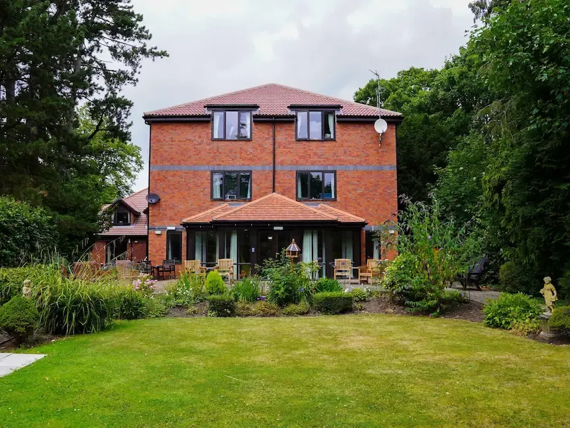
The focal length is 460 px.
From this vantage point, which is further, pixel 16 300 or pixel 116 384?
pixel 16 300

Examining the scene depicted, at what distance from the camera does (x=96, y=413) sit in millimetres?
4310

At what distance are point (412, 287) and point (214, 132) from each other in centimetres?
1517

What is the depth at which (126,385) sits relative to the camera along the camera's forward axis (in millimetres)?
5130

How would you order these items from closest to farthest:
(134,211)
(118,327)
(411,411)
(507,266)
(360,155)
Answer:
(411,411), (118,327), (507,266), (360,155), (134,211)

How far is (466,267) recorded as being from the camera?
1075cm

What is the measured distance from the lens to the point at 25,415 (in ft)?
14.0

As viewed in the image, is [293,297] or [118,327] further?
[293,297]

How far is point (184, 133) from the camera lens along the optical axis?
2304 centimetres

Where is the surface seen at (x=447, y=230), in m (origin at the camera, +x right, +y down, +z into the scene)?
(3.78, 0.39, 10.63)

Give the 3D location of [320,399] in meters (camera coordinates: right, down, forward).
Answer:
(0.36, 1.91, 4.69)

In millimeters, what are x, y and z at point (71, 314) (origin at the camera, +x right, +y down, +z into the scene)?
(-3882, 1826, 8341)

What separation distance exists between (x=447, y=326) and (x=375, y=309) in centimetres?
238

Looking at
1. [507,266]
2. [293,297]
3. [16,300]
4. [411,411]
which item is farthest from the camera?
[507,266]

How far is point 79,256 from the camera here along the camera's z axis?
18.9 metres

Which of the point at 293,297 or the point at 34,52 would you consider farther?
the point at 34,52

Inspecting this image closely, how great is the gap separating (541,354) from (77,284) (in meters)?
7.94

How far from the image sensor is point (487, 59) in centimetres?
1251

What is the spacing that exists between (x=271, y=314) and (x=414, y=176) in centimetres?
2068

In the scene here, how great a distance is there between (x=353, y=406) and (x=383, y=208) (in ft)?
62.8

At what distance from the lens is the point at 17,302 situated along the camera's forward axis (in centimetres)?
742

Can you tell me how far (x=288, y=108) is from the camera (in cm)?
2331

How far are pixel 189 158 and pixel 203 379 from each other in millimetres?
18596
